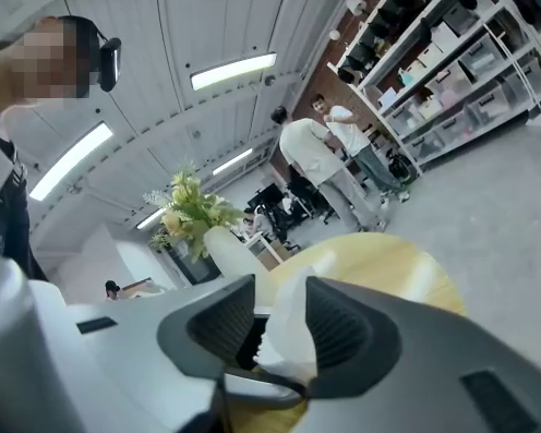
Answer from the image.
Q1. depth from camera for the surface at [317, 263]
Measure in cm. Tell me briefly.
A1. Looking through the camera, the surface at [317, 263] is about 40 centimeters away.

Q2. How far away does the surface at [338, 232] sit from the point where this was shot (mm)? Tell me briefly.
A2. The range from the camera to the surface at [338, 232] is 2460 millimeters.

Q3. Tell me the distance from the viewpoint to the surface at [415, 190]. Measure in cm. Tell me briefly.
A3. The distance from the camera to the surface at [415, 190] is 156 centimeters.

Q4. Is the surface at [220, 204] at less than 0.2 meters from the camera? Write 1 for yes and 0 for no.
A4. 0

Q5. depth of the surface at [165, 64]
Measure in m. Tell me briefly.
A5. Measured from the camera, the surface at [165, 64] is 1.23 meters away.

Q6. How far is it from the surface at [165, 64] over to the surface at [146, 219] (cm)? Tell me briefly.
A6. The real-world distance between the surface at [165, 64] and the surface at [146, 219] is approximately 312 centimeters.

